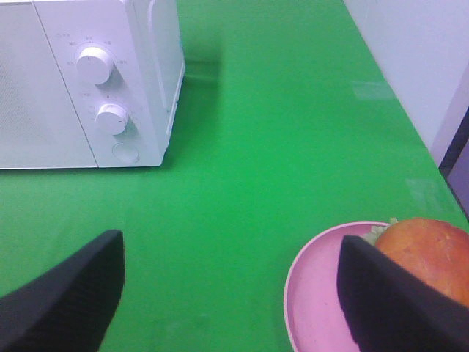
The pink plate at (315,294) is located 0.305 m from the end effector's fingertips.
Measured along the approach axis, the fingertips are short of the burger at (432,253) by 0.161 m.
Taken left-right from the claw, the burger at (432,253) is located 0.171 m right.
